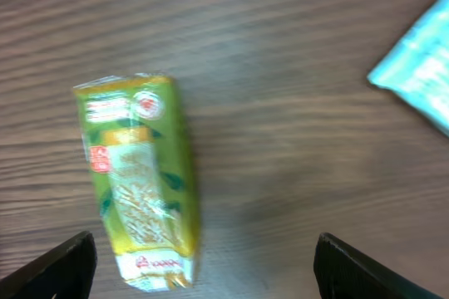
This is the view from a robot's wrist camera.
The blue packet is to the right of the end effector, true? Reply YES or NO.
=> YES
